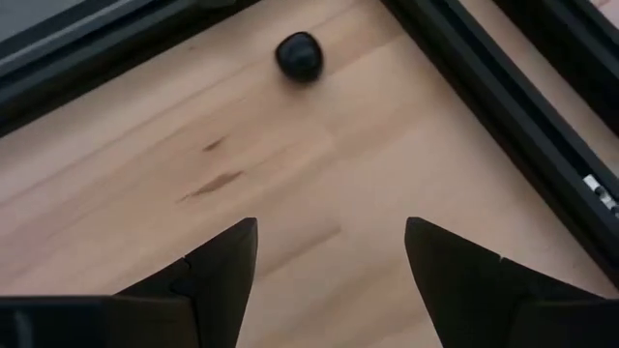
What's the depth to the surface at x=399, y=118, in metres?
roughly 0.168 m
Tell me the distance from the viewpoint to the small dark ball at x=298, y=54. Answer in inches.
roughly 6.4 in
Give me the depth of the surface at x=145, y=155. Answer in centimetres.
roughly 16.9 cm
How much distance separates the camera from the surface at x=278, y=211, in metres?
roughly 0.158 m
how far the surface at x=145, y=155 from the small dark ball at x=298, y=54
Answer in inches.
roughly 3.8 in
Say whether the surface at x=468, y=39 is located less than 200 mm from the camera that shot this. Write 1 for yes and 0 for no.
1
